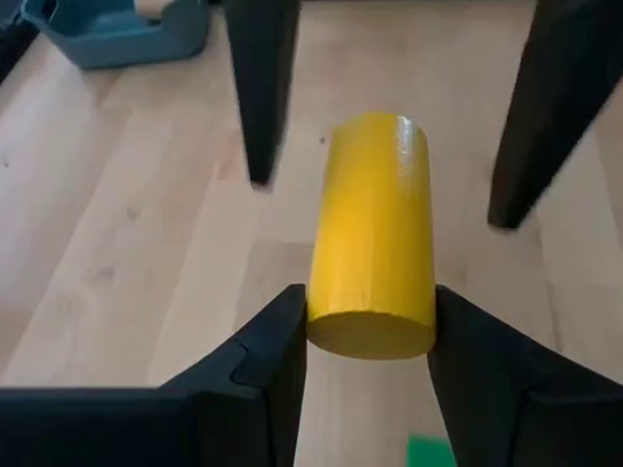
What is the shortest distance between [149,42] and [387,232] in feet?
1.25

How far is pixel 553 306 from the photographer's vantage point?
0.779 ft

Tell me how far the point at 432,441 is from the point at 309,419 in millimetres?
67

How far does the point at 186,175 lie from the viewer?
0.33 metres

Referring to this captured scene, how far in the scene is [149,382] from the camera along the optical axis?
25.0 cm

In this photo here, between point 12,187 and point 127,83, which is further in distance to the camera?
point 127,83

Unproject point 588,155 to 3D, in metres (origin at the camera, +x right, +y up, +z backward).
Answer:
(0.195, 0.055, -0.287)

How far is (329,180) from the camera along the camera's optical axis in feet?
0.35

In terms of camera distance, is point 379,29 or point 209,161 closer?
point 209,161

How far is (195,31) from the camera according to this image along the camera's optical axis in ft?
1.29

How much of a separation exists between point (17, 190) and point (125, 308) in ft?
0.53

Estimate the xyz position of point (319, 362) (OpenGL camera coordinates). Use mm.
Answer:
(5, -74, -241)

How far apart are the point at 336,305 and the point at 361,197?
2.7cm

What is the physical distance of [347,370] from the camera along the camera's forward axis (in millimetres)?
237

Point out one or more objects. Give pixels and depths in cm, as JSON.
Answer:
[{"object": "cylinder", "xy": [371, 234], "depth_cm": 8.9}]

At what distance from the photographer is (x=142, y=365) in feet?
0.84

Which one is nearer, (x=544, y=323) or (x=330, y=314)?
(x=330, y=314)

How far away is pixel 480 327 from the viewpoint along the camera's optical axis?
7.8 centimetres
